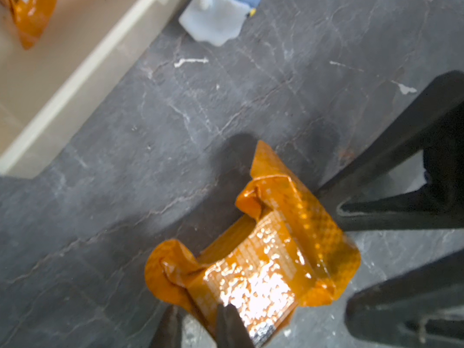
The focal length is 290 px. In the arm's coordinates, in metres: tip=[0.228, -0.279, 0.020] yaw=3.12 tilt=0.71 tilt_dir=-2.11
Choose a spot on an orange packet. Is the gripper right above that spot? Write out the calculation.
Orange packet: pixel (253, 291)
Spot straight below the gripper: (198, 316)
Gap right in the picture ≈ 0.018 m
Gap up in the picture ≈ 0.006 m
Picture right, in the arm's axes = (cos(yaw), sin(yaw)) = (cos(3.12), sin(3.12)) = (-1.000, 0.022)
Picture up, in the arm's axes = (-sin(yaw), cos(yaw)) = (-0.022, -1.000)
Move = gap right × picture right + gap up × picture up = 0.018 × (-1.000, 0.022) + 0.006 × (-0.022, -1.000) = (-0.018, -0.006) m
Goal = tip + move = (0.228, -0.279) + (-0.018, -0.006) = (0.210, -0.285) m
Distance to move = √((-0.018)² + (-0.006)²) = 0.019 m
Lined up (within 0.02 m)? 0.019 < 0.02, so yes
